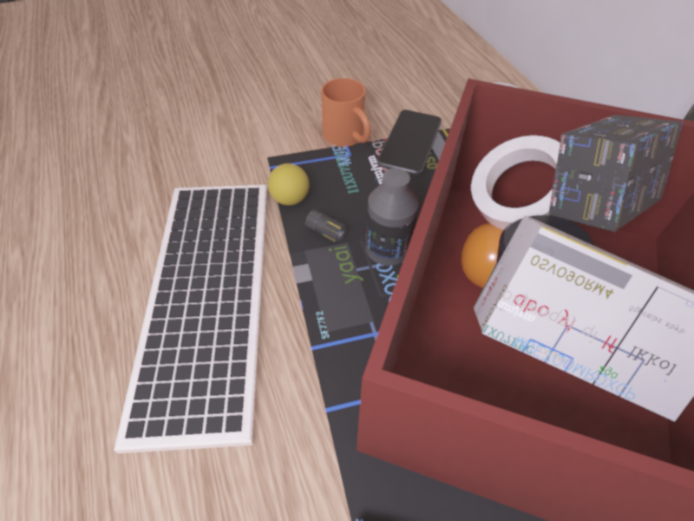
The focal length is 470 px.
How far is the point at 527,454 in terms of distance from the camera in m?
0.33

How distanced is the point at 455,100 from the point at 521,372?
51.0cm

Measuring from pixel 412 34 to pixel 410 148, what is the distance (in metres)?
0.38

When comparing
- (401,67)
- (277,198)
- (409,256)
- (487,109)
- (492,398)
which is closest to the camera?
(409,256)

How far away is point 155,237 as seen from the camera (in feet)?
2.06

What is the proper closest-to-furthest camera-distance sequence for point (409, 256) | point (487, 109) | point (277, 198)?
point (409, 256) → point (487, 109) → point (277, 198)

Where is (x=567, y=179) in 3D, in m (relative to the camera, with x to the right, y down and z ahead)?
(0.206, -0.076, 0.440)

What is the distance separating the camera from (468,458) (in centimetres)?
37.4

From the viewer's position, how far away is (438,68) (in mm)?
887

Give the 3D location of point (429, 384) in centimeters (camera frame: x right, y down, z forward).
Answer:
(8.8, 13.1, 50.1)

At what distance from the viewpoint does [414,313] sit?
55.4 cm

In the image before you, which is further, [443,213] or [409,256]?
[443,213]

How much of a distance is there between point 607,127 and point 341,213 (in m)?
0.34

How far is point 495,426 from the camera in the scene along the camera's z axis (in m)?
0.31

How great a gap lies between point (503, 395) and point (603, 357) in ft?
0.49

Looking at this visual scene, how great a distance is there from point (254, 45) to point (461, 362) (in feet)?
2.45

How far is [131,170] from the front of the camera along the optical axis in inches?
27.85

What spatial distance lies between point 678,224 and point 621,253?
0.07m

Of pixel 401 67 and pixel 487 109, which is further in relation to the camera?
pixel 401 67

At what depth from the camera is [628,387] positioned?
0.37 metres

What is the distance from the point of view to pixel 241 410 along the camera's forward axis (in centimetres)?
46.8

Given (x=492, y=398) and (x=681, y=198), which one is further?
(x=681, y=198)

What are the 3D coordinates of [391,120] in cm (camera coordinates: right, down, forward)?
(7.5, -23.4, 78.8)
